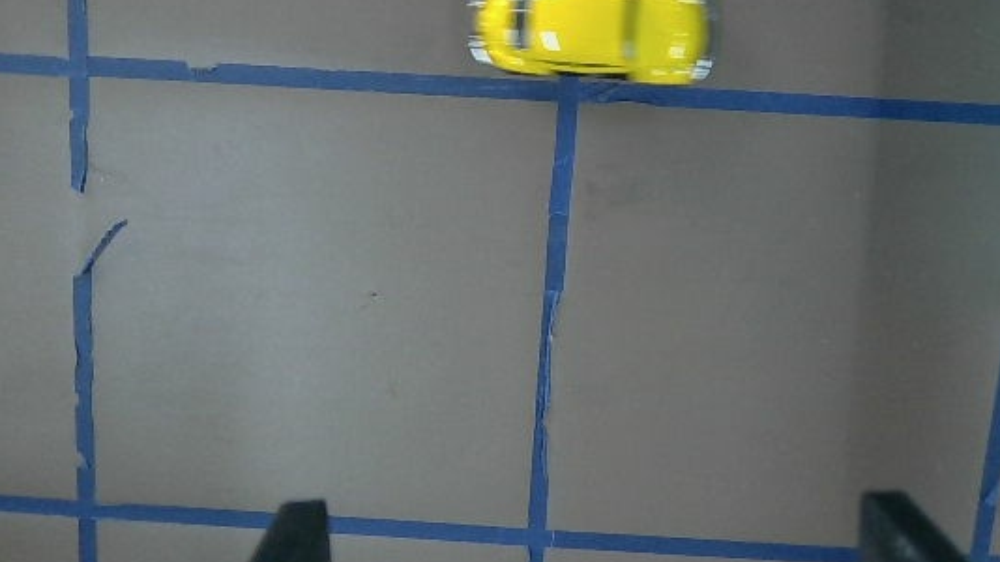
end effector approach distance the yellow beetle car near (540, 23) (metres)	0.255
